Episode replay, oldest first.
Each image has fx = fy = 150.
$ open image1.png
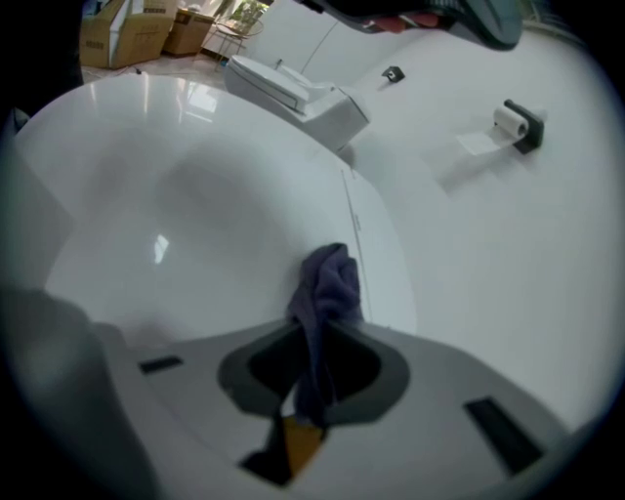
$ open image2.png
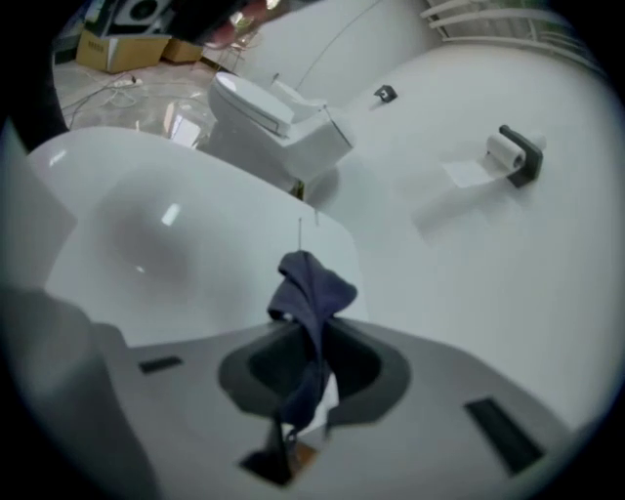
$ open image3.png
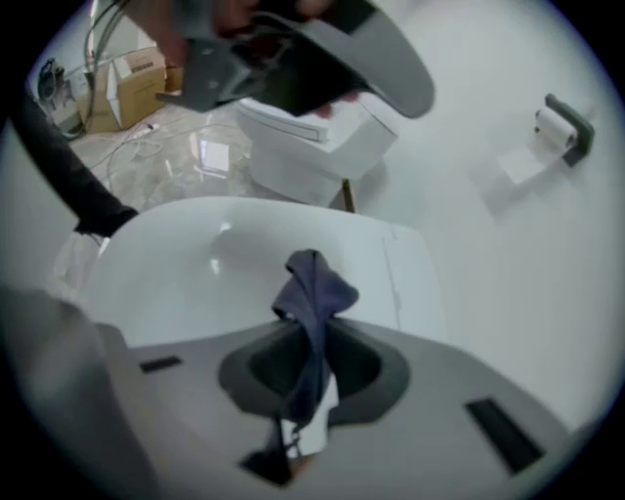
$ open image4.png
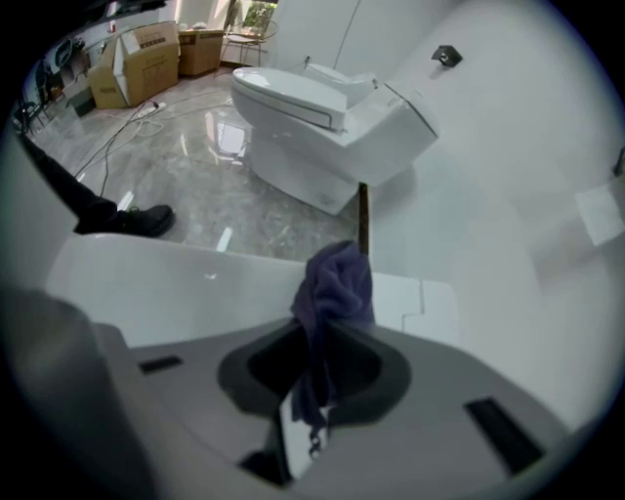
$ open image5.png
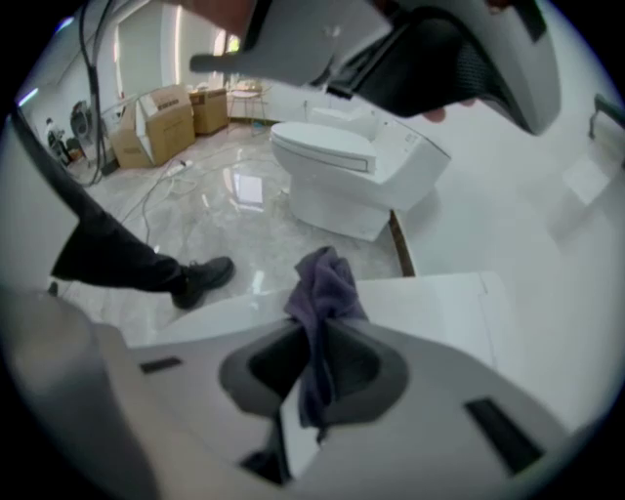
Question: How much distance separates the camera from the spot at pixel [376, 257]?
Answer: 81.4 cm

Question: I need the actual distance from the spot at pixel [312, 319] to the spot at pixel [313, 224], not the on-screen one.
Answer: 75.1 cm

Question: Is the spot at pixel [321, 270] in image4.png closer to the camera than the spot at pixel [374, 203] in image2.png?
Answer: yes

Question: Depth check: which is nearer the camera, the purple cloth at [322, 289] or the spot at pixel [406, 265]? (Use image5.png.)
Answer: the purple cloth at [322, 289]

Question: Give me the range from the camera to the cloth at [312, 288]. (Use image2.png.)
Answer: 11.2 cm

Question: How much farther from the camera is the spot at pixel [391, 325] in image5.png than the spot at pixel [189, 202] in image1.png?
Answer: 4.7 cm

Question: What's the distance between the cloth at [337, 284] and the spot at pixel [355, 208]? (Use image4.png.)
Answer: 87.3 cm

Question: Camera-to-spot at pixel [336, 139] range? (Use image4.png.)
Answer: 41.2 cm

